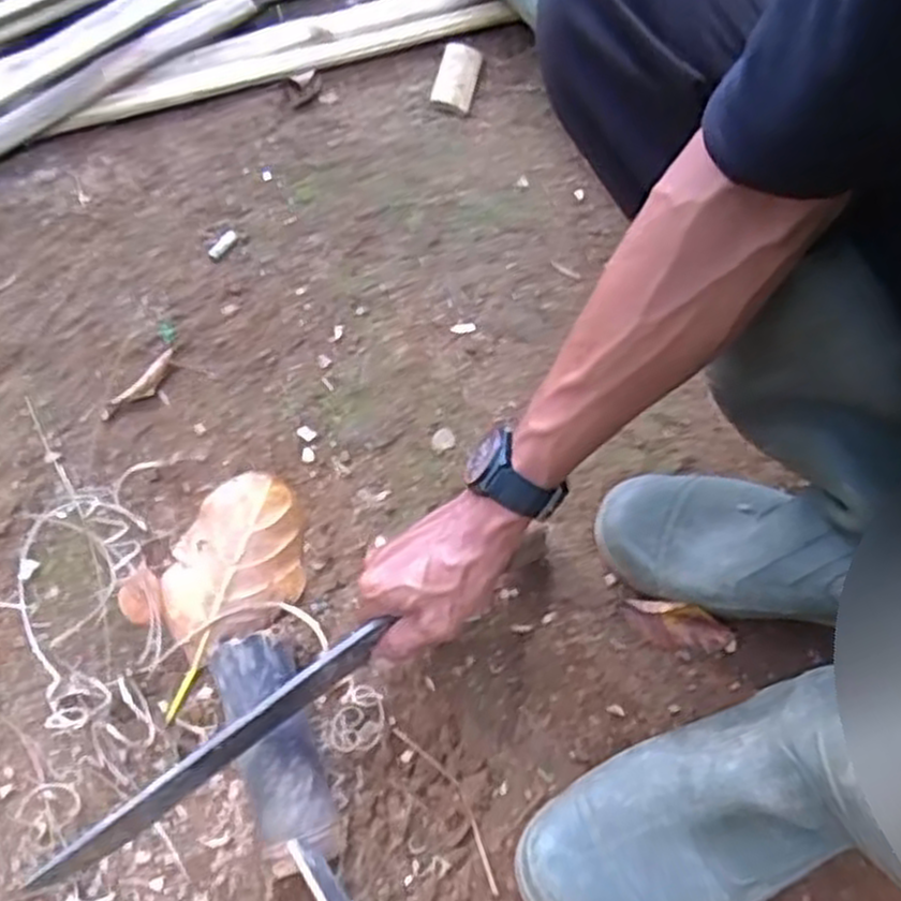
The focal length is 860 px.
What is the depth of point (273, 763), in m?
0.502
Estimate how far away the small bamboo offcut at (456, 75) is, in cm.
82.6
